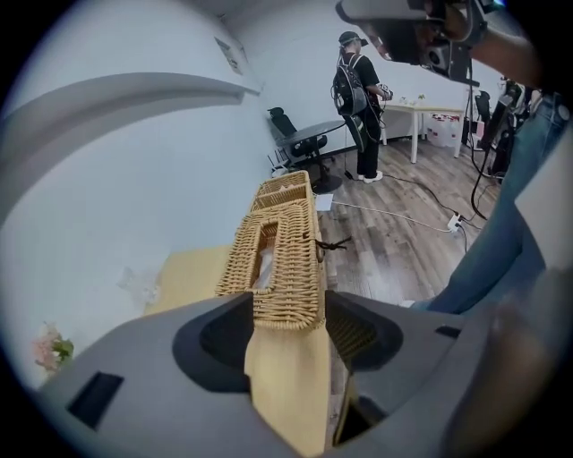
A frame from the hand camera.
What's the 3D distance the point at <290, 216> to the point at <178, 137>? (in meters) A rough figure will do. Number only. 0.86
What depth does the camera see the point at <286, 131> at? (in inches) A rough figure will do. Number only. 71
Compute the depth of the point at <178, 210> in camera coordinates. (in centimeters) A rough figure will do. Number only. 53
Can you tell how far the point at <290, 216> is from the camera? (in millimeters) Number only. 219
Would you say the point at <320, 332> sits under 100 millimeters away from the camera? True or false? False.
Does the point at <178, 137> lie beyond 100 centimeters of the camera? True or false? False.
